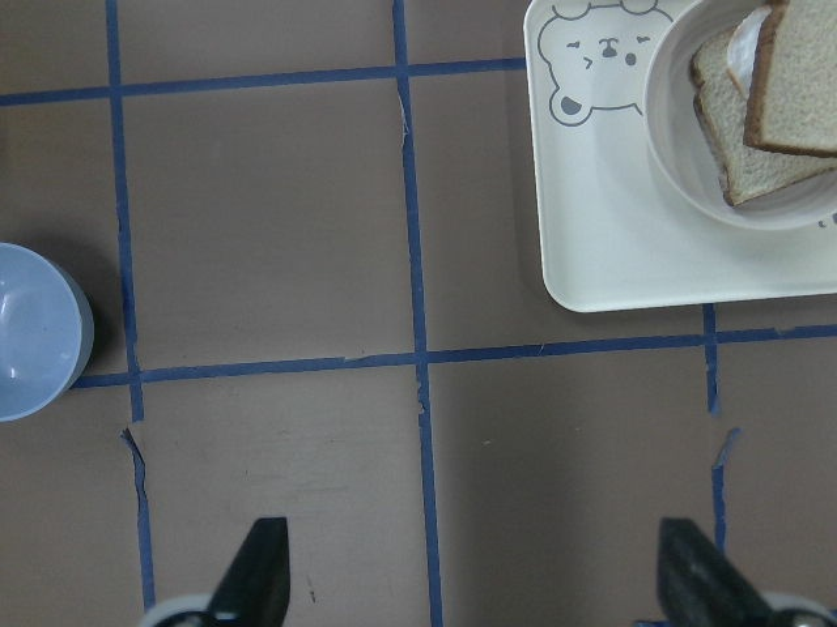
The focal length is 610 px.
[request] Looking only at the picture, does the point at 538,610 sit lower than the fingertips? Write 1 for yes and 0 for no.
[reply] 1
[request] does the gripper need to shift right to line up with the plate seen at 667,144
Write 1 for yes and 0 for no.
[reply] 1
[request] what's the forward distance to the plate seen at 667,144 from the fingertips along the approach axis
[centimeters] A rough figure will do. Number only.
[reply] 36
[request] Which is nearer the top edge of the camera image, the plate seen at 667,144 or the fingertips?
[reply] the plate seen at 667,144
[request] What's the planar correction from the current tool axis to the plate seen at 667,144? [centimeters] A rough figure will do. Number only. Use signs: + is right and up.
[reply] (19, 16)
